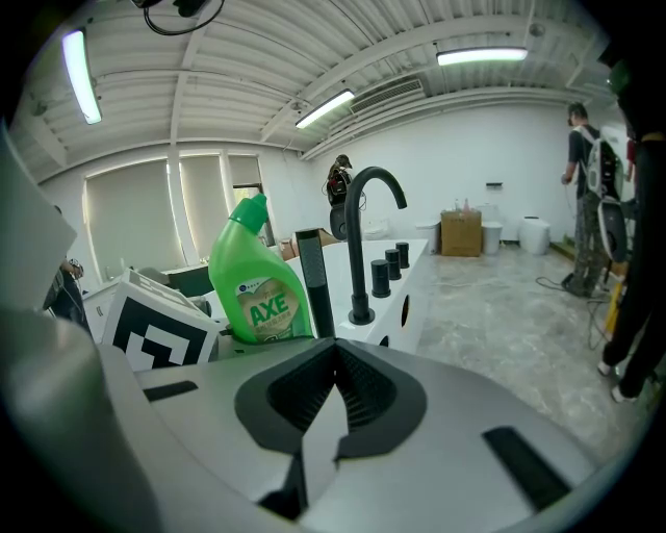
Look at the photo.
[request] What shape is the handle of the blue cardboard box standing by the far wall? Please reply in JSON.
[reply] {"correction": "The cardboard box by the far wall is brown, not blue.", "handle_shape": null, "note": "No handle can be made out clearly on it."}
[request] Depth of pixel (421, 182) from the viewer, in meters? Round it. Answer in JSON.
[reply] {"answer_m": 2.5}
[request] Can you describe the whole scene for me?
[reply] A gripper is in the foreground of a bright white room with a marbled grey floor and a ribbed ceiling. In front of it are a bottle of cleaner, a box with a black and white marker pattern, and a white tub with dark fittings. Several people stand around the room, some wearing backpack-like gear, and there are white fixtures and a cardboard box by the far wall.
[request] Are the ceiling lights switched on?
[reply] Yes, the long ceiling lights are glowing.
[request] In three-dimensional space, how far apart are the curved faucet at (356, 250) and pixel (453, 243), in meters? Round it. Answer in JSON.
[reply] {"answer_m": 2.3}
